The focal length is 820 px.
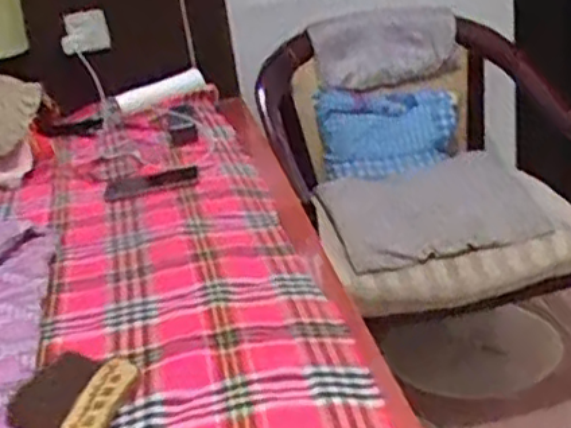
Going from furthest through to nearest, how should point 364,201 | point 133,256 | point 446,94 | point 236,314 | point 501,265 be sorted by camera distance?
point 446,94 > point 364,201 > point 501,265 > point 133,256 > point 236,314

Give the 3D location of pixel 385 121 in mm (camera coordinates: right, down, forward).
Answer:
(233, -214, 1894)

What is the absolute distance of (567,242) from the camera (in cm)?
154.5

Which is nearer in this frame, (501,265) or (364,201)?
(501,265)

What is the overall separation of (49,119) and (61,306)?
72.3cm

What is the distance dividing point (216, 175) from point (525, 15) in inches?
46.21

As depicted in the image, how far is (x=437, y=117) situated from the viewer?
1919mm

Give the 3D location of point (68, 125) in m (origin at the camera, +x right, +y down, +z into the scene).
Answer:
(-0.463, -0.188, 1.748)

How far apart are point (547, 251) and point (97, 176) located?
0.855 metres

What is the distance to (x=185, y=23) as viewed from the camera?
2.267 meters

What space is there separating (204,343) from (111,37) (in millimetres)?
1181

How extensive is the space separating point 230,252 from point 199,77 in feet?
2.635

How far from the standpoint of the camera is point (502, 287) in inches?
59.84

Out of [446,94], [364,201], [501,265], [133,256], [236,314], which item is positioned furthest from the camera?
[446,94]

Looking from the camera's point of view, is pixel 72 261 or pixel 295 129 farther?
pixel 295 129

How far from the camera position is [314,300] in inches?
40.99

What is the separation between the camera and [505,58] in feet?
7.145

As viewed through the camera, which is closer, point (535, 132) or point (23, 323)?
point (23, 323)

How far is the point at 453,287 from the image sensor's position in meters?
1.508

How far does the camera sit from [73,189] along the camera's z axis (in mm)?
1482

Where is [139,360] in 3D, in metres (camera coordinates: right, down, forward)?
(-0.166, 0.166, 0.933)

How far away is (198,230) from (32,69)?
66.0cm

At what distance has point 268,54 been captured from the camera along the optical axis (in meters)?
1.925
